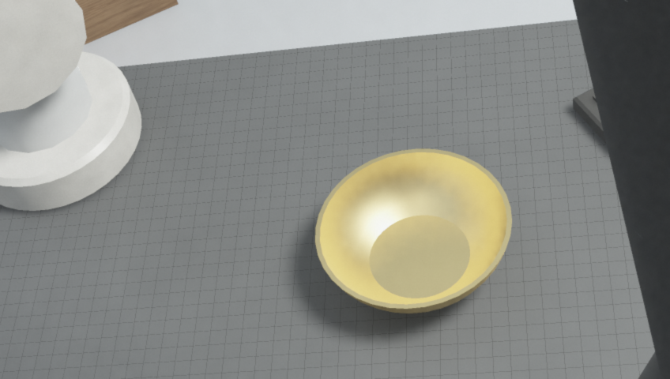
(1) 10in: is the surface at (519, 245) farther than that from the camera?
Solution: yep
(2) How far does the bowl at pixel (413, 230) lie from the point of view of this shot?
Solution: 31.6in
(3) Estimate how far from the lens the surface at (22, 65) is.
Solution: 31.0in
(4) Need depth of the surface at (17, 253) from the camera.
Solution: 33.7in
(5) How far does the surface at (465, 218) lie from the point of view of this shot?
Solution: 31.3in
